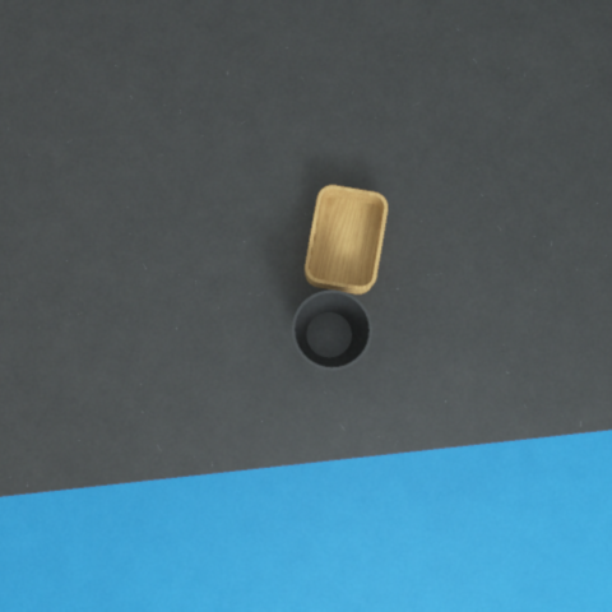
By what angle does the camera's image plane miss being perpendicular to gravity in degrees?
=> 6
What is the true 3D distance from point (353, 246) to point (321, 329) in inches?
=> 4
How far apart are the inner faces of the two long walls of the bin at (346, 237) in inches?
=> 3
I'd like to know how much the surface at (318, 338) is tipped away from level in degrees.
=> 0
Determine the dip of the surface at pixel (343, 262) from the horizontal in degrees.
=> 0
